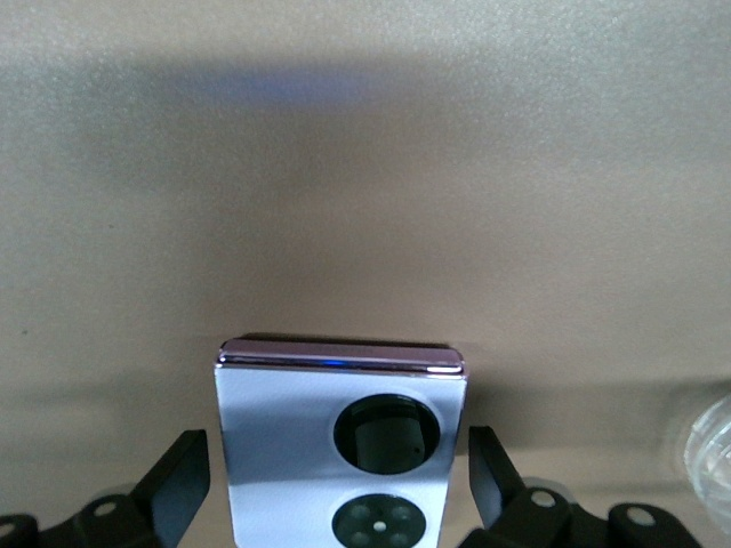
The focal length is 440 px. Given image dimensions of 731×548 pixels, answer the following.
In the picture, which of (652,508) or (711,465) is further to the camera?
(711,465)

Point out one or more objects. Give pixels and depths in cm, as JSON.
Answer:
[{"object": "phone", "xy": [340, 445], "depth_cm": 13.0}]

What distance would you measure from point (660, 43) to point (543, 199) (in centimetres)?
4.2

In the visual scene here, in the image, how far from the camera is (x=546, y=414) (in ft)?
0.470

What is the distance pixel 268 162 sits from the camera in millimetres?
113

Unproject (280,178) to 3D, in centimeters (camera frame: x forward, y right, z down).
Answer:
(11.5, -2.3, -2.5)

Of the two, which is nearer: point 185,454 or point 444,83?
point 444,83

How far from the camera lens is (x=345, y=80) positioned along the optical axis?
0.105 metres

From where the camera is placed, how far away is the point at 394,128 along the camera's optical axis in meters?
0.109

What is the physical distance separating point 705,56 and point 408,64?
6.8 cm

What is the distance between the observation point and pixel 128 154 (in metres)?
0.113

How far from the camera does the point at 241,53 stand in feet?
0.339

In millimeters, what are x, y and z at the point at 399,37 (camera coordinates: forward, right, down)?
(101, 7, -55)

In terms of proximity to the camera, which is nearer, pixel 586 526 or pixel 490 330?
pixel 586 526

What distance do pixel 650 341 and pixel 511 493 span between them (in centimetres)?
6.3

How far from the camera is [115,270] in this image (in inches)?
4.96

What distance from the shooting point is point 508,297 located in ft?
0.416

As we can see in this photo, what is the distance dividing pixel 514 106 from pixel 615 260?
0.052 metres
